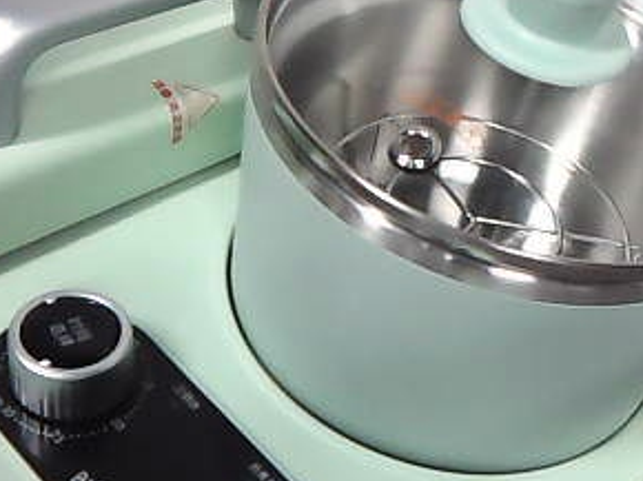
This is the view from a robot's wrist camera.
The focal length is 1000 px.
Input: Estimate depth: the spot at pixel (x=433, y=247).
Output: approx. 238 mm
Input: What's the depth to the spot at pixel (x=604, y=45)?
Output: approx. 270 mm
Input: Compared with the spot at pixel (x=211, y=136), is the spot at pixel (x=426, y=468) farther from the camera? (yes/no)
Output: no
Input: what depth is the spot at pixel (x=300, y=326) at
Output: approx. 287 mm
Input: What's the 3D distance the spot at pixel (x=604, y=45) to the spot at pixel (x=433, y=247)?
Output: approx. 81 mm
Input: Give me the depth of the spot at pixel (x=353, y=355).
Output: approx. 276 mm
